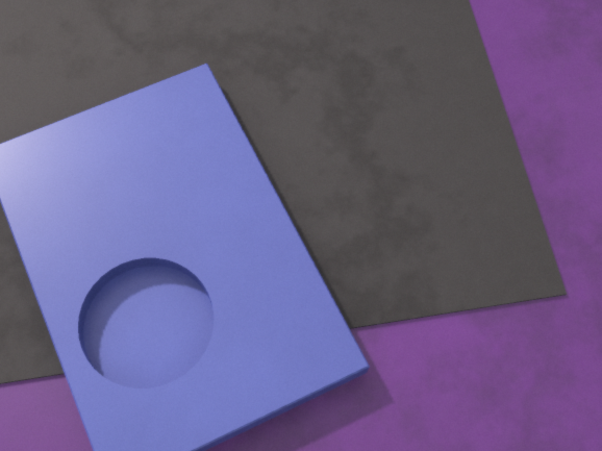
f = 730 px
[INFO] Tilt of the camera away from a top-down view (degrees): 24
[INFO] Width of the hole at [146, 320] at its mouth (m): 0.044
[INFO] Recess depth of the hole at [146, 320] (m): 0.008
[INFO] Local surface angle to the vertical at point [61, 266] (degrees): 90
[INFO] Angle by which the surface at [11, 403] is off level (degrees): 0
